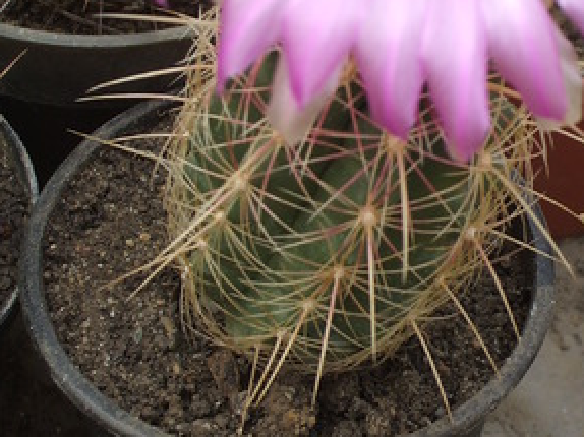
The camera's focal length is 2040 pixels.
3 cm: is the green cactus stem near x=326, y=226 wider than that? yep
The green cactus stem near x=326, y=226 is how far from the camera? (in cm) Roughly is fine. 36 cm
